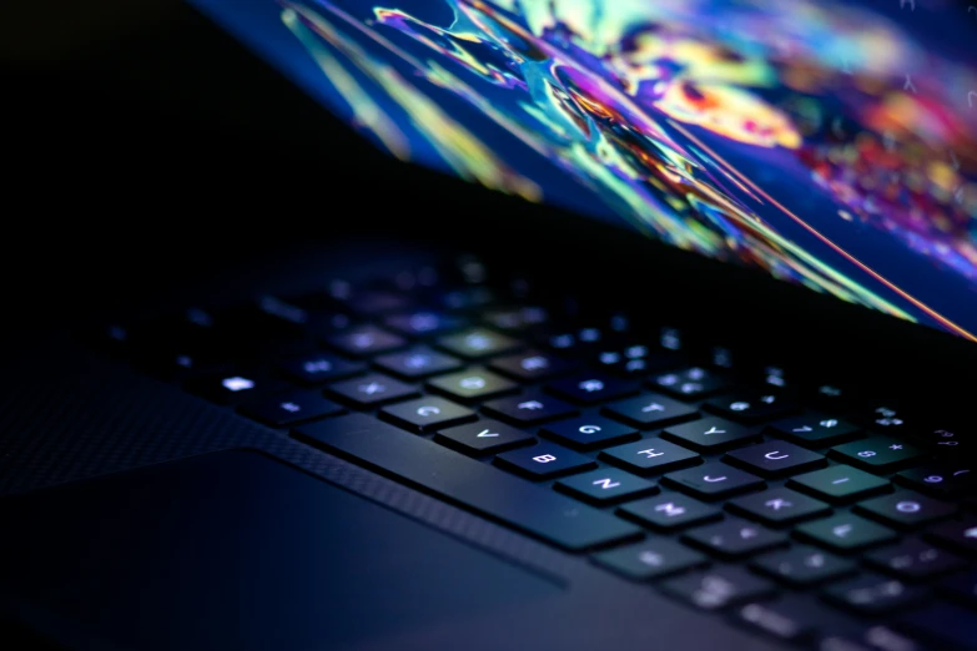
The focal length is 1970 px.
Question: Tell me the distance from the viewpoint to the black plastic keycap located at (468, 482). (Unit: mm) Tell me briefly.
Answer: It's about 429mm away.

